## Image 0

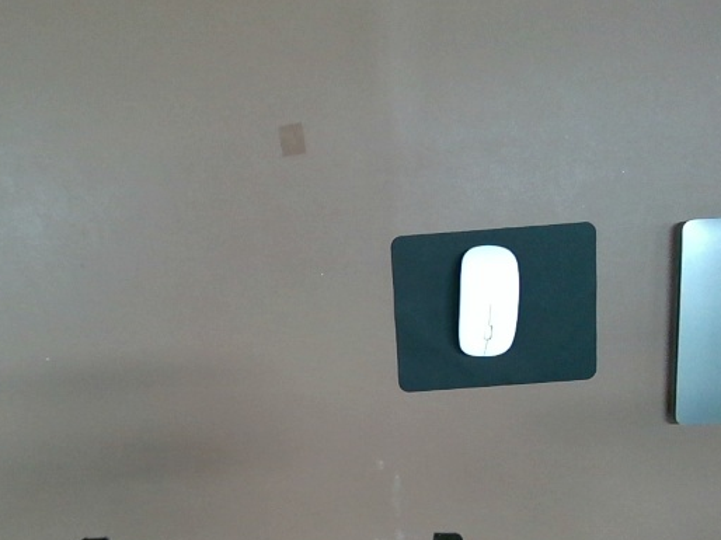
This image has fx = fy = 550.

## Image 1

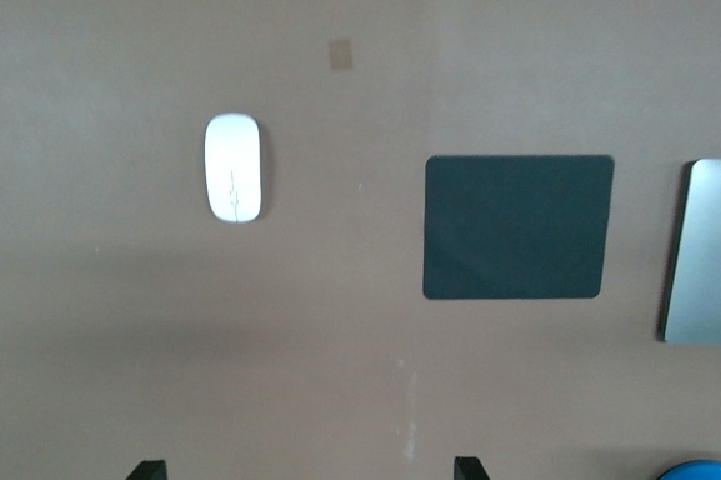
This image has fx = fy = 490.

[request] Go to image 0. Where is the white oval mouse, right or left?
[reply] right
